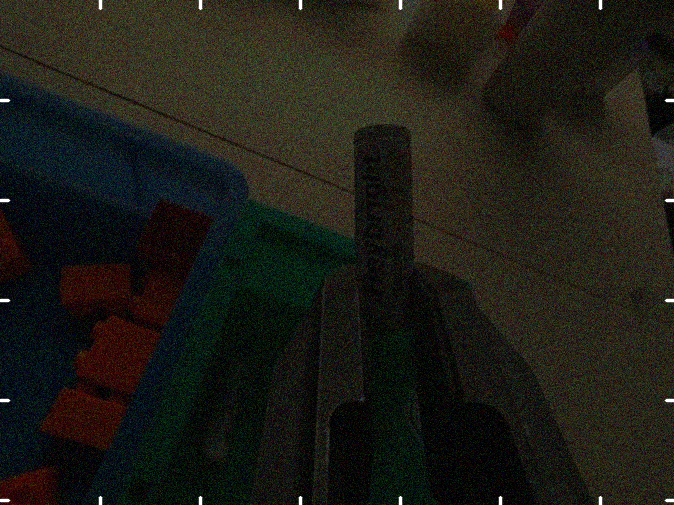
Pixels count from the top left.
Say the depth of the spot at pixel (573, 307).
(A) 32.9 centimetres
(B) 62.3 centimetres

(A)

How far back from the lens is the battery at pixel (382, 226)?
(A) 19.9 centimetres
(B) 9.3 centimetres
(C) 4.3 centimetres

(B)

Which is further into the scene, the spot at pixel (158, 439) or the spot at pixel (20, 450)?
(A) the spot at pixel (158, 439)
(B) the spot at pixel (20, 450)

(B)

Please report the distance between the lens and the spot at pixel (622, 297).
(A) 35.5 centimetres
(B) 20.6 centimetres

(A)

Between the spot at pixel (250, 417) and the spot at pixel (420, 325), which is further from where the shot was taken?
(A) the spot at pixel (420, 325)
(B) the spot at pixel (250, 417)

(B)

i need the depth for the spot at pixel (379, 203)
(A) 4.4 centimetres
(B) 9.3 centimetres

(B)

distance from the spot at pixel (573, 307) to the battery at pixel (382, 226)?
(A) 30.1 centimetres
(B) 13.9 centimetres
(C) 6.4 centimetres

(A)

